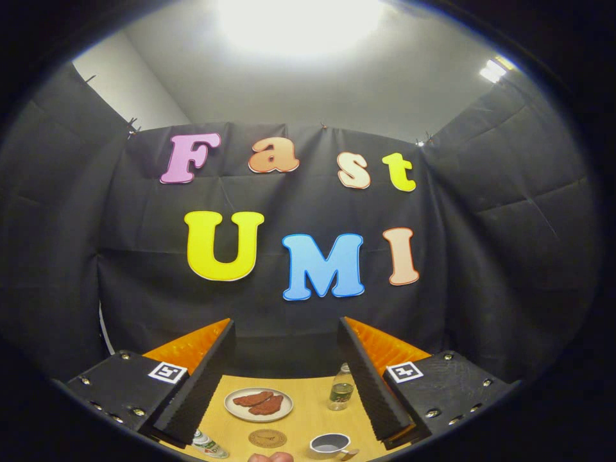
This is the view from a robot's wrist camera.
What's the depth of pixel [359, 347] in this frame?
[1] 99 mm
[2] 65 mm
1
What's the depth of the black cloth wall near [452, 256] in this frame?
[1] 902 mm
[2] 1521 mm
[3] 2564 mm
1
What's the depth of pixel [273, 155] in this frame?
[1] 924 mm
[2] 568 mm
1
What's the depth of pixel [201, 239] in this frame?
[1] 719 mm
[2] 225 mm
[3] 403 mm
1
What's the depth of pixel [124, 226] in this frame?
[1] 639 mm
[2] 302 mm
1
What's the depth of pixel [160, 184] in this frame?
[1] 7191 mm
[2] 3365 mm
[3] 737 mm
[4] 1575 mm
3
